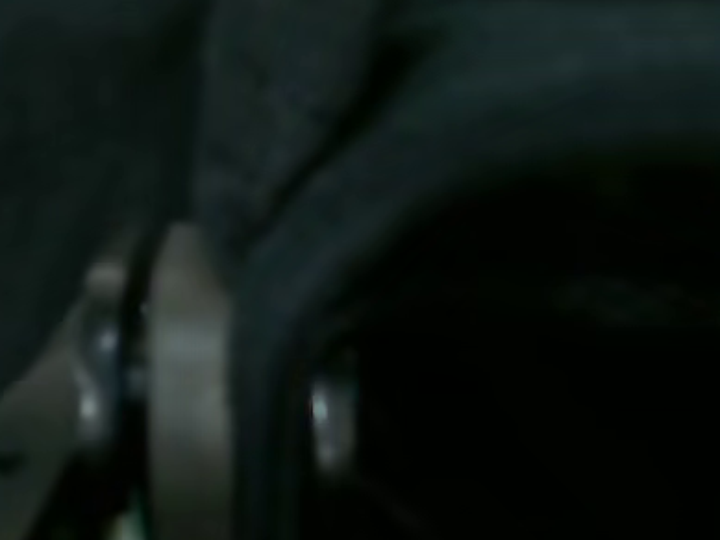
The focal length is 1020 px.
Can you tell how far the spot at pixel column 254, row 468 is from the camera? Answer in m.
0.091 m
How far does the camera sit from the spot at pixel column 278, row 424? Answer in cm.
9.1 cm
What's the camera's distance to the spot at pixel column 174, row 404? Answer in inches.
3.6 in
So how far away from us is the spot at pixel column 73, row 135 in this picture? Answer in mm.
206 mm
